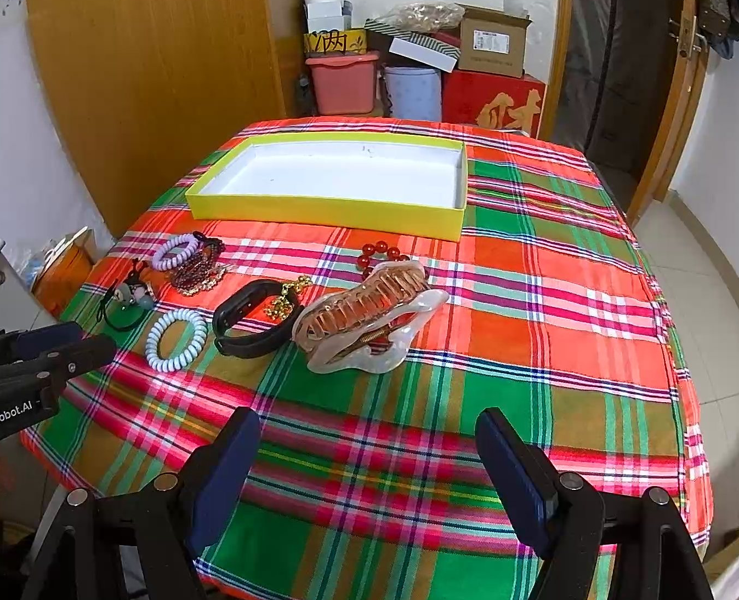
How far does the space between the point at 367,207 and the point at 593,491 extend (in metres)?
0.252

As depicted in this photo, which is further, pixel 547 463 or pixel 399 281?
pixel 399 281

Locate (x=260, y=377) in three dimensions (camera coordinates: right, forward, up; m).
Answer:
(-0.069, 0.202, -0.048)

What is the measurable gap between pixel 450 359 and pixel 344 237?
0.467 feet

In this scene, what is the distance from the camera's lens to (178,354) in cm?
20.8

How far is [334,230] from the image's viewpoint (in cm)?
29.5

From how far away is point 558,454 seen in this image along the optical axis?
0.157 m

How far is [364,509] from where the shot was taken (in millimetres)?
147

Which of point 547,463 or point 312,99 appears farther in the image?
point 312,99

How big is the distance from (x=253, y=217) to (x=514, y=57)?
116.3 cm

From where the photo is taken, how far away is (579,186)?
0.353 meters

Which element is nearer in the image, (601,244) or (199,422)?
(199,422)

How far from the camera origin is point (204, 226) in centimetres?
31.6

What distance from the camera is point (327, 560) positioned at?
0.421 feet

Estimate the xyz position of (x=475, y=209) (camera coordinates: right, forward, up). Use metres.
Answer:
(0.104, 0.314, 0.091)

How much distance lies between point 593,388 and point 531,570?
0.124 meters

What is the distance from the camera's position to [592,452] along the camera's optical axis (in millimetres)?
156

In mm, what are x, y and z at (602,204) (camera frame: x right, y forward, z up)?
(283, 328, 122)

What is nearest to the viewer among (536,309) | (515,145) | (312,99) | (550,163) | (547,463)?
(547,463)

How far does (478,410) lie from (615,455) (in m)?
0.100

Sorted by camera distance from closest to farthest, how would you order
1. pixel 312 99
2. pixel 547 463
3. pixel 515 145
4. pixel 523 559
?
pixel 547 463, pixel 523 559, pixel 515 145, pixel 312 99

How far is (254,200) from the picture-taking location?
0.290m

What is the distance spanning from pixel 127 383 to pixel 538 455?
25.8 centimetres
